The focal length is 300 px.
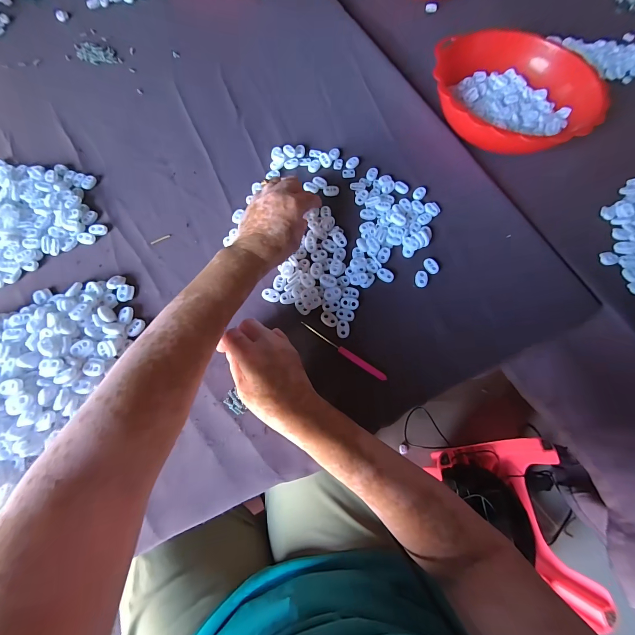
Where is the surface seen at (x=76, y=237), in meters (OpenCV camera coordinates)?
(-0.317, -0.105, 0.393)

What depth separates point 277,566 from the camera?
1.156ft

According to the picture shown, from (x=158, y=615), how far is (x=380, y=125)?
71.0 cm

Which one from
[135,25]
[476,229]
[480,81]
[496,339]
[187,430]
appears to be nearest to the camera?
[187,430]

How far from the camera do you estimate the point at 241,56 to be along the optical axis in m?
0.534

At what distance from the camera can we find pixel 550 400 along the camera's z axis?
553 millimetres

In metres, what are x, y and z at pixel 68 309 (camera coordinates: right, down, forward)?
(-0.284, -0.009, 0.341)

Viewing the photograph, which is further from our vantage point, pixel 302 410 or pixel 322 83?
pixel 322 83

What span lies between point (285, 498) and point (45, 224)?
0.477m

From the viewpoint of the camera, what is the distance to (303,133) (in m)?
0.474

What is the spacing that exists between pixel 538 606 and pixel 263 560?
12.27 inches

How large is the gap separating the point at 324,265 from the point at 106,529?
31.3 cm

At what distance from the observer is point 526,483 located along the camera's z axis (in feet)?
2.415

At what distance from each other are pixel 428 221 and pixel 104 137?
0.505 metres

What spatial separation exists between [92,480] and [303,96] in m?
0.582

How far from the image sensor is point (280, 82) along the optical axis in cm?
51.3

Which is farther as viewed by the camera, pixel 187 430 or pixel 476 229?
pixel 476 229

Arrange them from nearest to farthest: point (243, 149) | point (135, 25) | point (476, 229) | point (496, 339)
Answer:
point (496, 339), point (476, 229), point (243, 149), point (135, 25)

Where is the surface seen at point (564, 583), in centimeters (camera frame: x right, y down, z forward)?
(50.8, 54.7, 61.4)

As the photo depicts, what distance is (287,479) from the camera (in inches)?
12.15

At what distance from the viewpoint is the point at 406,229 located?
0.406m

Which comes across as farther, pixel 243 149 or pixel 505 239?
pixel 243 149

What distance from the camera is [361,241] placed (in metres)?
0.397
